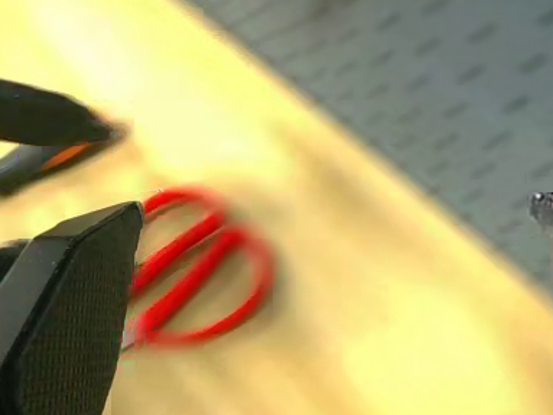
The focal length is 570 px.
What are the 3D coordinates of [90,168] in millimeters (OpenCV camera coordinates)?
(-118, -25, 362)

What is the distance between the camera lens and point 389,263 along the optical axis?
31.6 cm

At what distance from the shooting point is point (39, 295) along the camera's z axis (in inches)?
2.79

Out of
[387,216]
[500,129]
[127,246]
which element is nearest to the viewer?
[127,246]

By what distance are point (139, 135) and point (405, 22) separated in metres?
0.194

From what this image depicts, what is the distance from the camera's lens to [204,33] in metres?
0.428

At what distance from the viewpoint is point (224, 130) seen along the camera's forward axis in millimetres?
371

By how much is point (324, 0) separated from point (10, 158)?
0.217m

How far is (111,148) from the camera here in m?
0.369

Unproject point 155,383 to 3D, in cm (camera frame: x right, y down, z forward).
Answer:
(-6.0, 8.7, 28.7)

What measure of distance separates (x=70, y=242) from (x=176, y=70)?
0.344m

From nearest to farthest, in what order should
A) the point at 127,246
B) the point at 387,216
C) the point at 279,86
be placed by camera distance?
1. the point at 127,246
2. the point at 387,216
3. the point at 279,86

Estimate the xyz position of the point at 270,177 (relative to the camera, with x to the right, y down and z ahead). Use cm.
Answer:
(-0.3, -1.9, 35.0)

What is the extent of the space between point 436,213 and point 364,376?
0.105 metres

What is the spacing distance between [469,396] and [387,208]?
0.362ft

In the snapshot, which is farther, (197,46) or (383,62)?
(197,46)

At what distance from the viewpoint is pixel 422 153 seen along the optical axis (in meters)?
0.308

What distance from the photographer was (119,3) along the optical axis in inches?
17.87

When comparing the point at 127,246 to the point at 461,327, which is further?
the point at 461,327

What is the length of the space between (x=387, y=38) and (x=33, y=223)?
0.756 feet

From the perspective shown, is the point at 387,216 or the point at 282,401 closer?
the point at 282,401

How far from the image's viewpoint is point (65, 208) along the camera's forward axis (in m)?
0.346

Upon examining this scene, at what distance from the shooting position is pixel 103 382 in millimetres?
88
